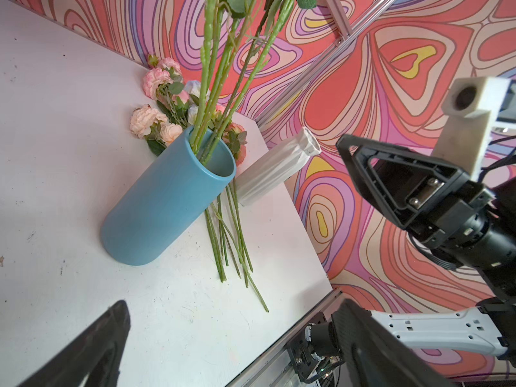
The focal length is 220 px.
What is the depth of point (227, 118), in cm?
23.9
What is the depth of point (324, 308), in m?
0.63
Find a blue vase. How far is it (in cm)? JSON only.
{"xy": [174, 190], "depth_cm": 22.7}
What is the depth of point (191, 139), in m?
0.22
